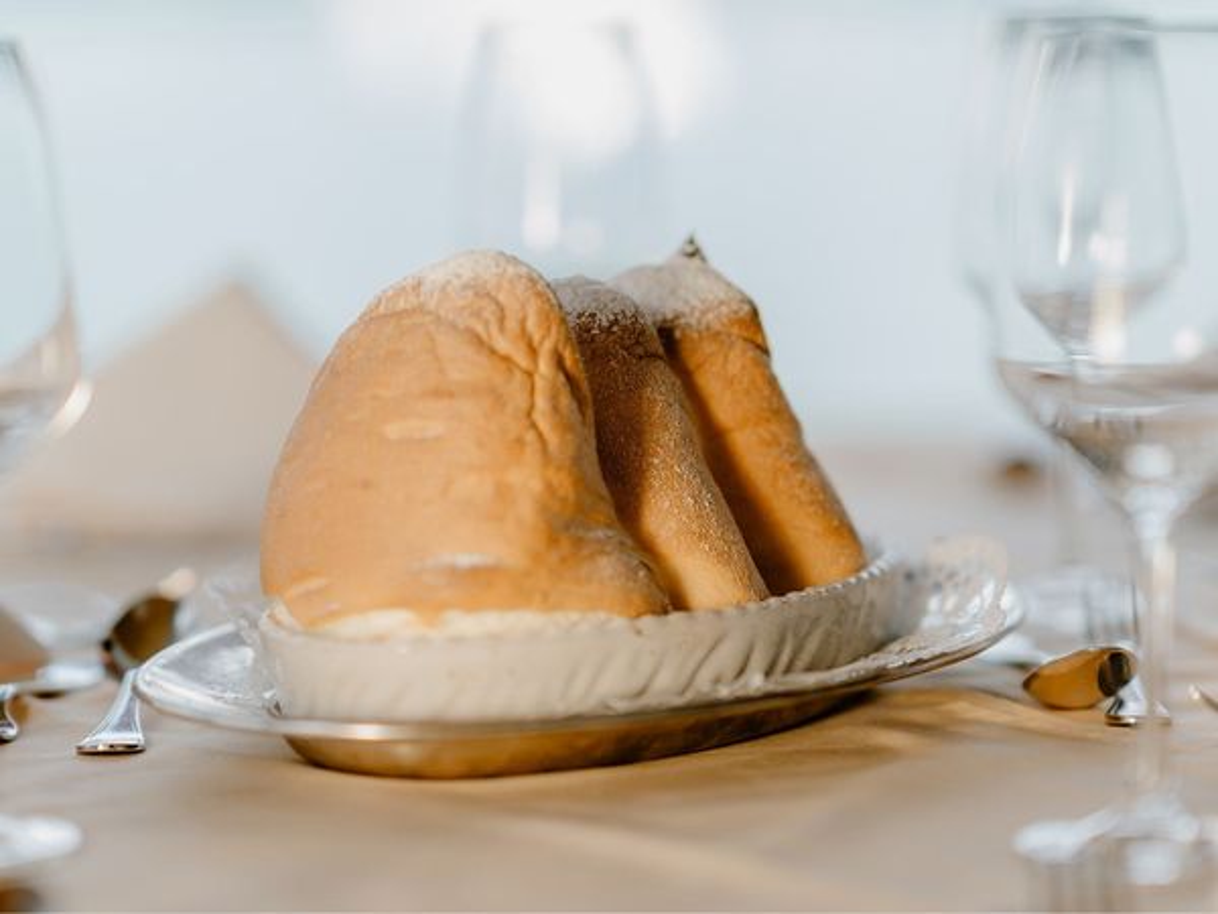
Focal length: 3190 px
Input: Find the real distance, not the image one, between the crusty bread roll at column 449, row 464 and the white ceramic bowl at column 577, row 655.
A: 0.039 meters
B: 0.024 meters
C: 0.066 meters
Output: C
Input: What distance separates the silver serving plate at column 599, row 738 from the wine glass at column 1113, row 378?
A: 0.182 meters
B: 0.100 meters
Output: A
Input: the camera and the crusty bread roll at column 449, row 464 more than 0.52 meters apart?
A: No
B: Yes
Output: B
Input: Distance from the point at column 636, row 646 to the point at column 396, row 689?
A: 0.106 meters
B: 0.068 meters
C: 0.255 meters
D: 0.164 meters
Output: B
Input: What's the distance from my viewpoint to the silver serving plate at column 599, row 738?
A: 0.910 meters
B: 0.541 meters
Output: A
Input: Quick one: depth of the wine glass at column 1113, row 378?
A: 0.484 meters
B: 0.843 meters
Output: B
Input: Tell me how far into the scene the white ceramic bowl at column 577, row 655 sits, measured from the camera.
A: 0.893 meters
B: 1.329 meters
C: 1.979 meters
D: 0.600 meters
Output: A
